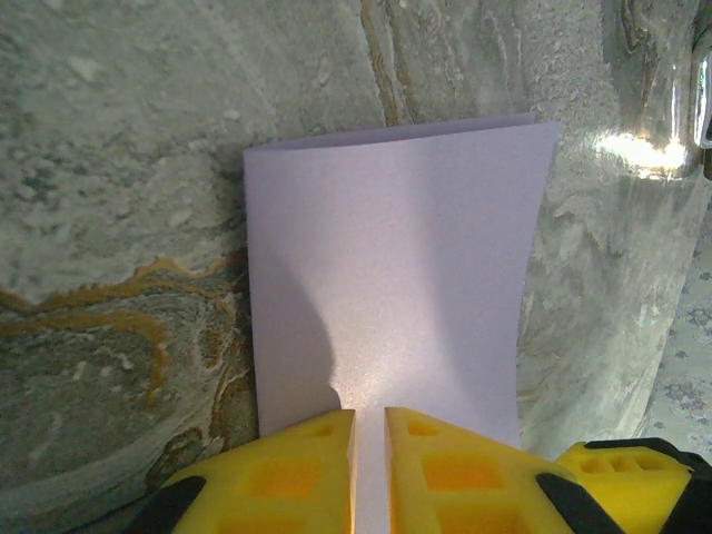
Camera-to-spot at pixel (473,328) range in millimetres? 129
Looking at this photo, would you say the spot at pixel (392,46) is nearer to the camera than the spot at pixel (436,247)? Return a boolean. True
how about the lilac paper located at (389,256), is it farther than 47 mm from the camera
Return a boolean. True
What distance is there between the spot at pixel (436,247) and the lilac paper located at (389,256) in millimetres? 17
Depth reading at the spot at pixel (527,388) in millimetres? 183
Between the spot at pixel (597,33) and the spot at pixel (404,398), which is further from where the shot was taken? spot at pixel (597,33)
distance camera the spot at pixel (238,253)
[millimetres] 64
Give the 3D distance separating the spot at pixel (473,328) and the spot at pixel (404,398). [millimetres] 33
